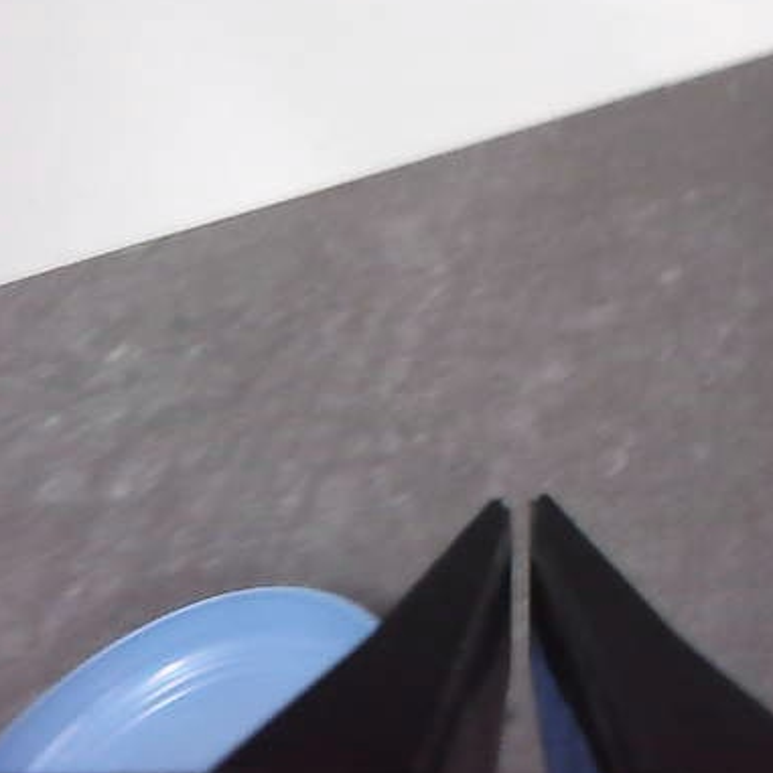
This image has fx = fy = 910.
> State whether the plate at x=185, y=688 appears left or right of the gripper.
left
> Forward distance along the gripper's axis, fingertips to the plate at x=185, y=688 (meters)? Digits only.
0.177
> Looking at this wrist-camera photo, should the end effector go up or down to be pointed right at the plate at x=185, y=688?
down
